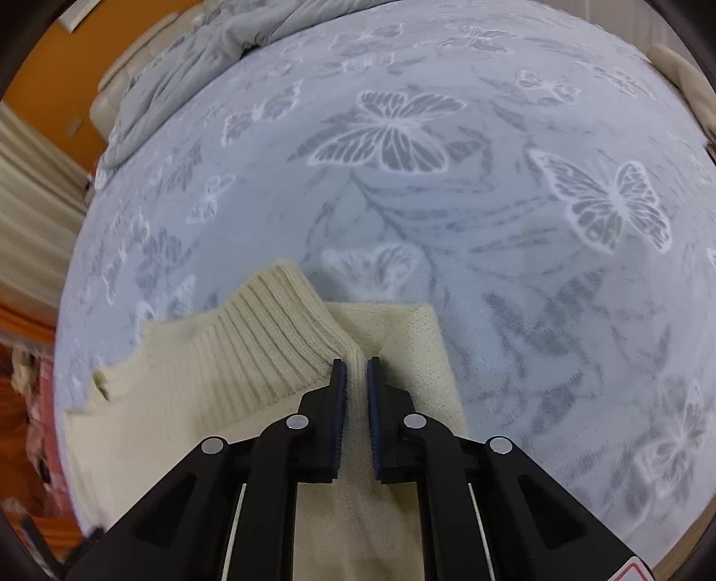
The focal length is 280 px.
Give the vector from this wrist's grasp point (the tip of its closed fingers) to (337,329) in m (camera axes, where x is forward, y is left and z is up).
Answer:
(0.007, 0.012, 0.022)

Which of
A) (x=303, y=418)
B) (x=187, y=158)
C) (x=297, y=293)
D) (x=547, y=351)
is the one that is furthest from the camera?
(x=187, y=158)

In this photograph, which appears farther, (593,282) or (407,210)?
(407,210)

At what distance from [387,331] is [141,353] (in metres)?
0.222

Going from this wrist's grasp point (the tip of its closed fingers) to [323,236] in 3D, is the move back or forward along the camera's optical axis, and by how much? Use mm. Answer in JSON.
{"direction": "forward", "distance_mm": 42}

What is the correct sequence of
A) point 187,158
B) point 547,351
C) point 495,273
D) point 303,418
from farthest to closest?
1. point 187,158
2. point 495,273
3. point 547,351
4. point 303,418

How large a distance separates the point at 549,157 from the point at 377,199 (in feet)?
0.419

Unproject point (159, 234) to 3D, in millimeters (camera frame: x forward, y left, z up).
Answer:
(264, 241, 80)

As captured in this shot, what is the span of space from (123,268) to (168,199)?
0.389 feet

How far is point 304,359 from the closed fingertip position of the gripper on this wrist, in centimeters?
3.1

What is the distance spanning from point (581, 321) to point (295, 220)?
18.6 cm

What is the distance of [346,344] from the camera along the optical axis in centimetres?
13.1

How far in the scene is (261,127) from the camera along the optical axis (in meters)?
0.263

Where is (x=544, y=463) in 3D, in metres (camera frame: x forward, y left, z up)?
(0.091, -0.086, -0.076)

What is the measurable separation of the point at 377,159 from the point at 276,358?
0.149m

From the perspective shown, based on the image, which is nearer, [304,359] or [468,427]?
[468,427]

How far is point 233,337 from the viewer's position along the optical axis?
163mm

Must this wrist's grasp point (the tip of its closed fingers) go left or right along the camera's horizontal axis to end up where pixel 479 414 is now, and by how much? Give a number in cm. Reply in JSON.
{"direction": "right", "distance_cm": 5.3}

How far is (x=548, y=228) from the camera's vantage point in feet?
0.413

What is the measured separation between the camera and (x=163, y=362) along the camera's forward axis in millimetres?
180

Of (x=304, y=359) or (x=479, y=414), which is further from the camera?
(x=304, y=359)

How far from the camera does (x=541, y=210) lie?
13.0 cm

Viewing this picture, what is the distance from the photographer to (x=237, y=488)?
6.1 centimetres

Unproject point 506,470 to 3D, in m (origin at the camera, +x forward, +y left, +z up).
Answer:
(0.056, -0.039, -0.045)

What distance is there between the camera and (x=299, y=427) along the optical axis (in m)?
0.074

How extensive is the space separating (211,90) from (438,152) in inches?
27.34

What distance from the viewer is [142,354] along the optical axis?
19.0 cm
